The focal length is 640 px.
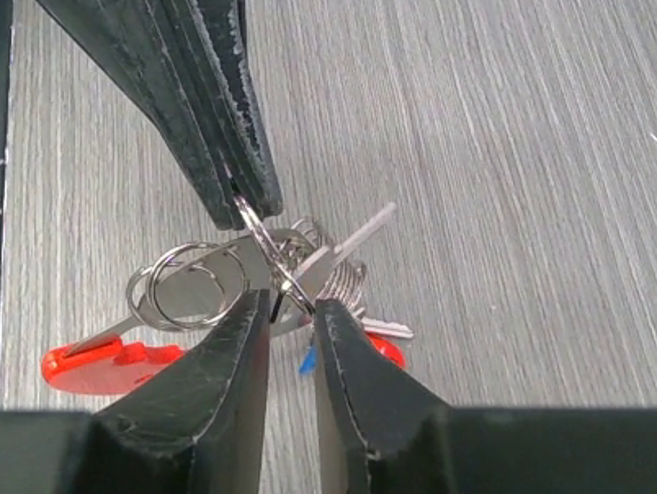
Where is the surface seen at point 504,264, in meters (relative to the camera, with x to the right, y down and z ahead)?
(0.092, 0.009, 0.341)

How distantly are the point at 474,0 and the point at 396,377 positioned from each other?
1.169 feet

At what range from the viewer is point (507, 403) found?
12.51 inches

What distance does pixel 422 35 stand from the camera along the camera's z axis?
0.39m

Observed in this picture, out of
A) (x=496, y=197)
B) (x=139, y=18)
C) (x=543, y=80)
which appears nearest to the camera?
(x=139, y=18)

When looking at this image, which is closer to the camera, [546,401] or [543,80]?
[546,401]

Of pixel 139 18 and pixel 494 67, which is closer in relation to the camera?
pixel 139 18

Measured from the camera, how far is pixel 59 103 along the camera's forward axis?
0.35m

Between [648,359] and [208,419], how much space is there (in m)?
0.31

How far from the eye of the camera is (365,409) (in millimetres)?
81

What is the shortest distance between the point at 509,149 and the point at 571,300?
0.09 meters

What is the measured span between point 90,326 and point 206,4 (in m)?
0.24

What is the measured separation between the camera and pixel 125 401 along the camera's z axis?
0.09 m

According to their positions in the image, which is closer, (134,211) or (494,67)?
(134,211)

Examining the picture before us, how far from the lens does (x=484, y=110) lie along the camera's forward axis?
0.37 metres

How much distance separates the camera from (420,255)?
33.9 cm

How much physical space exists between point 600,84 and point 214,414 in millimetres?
370

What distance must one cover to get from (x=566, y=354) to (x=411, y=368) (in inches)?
3.14

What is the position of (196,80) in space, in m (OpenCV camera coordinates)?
(-0.024, -0.030, 0.115)

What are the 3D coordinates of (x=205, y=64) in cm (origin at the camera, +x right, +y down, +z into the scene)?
(-2.2, -3.2, 11.2)

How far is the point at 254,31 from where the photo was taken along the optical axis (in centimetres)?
37.8

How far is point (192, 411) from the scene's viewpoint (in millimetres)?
80

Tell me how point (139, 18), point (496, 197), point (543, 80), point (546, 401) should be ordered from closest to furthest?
point (139, 18)
point (546, 401)
point (496, 197)
point (543, 80)
